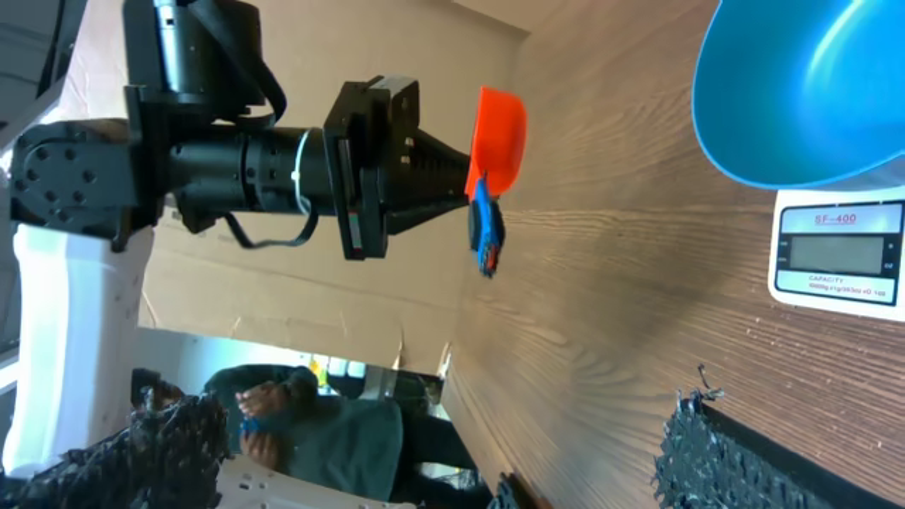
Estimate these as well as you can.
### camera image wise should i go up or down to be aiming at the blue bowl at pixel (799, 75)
up

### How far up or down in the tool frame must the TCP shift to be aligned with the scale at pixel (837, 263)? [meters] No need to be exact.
down 0.05

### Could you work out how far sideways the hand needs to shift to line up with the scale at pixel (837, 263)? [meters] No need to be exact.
right 0.23

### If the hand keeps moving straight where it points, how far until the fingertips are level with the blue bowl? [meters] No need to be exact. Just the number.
0.23

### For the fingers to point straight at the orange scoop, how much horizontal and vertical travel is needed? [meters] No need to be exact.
right 0.03 and up 0.03

